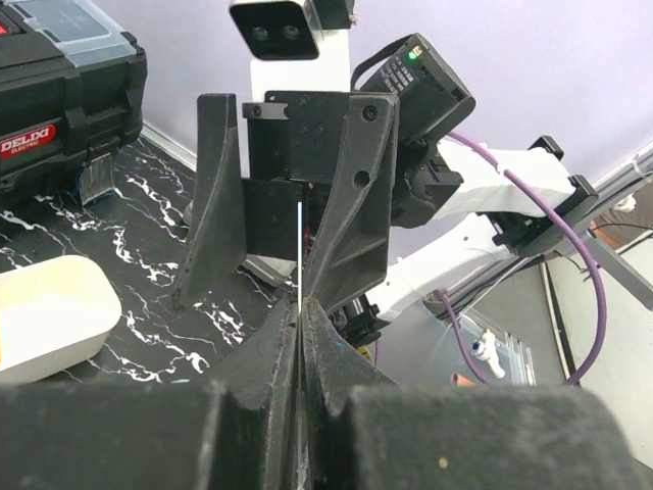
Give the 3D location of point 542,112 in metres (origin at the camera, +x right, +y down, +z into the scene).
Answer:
(0.339, -0.208, 0.709)

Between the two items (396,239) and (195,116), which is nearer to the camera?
(195,116)

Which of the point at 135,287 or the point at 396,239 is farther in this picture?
the point at 396,239

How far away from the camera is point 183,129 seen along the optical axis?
2.816ft

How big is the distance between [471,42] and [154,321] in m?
0.613

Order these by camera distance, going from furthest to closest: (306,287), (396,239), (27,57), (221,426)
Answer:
(396,239), (27,57), (306,287), (221,426)

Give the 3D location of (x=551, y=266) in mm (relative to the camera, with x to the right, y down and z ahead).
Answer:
(1710, 168, 3430)

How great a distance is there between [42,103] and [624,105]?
79.0 centimetres

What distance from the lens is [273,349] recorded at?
0.093 metres

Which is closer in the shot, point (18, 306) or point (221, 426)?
point (221, 426)

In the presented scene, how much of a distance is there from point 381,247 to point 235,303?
479 mm

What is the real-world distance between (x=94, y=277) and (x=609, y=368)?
9.544 ft

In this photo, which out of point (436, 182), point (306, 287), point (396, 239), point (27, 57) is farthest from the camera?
point (396, 239)

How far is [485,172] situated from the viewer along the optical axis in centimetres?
42.0

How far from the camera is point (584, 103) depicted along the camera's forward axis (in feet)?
2.262

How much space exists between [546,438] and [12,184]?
1.895 feet

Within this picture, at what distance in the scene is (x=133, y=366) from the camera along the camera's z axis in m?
0.536

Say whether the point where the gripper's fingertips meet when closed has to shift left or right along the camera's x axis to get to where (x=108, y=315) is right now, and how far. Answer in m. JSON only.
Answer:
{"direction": "left", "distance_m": 0.241}

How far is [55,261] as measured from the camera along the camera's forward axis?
18.76 inches

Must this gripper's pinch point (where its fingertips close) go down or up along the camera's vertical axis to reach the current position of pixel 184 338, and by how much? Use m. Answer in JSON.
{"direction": "down", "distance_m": 0.110}

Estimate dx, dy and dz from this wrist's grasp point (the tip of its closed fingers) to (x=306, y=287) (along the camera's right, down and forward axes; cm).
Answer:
(0.1, 0.0, 4.8)

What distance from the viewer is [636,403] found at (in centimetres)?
236.4

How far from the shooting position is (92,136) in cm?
55.8

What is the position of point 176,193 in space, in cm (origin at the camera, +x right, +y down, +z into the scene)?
(-26.1, -8.9, 75.2)

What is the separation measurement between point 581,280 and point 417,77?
10.989 feet

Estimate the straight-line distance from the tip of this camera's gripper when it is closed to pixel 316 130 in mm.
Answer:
125

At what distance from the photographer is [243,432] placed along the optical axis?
4.4 cm
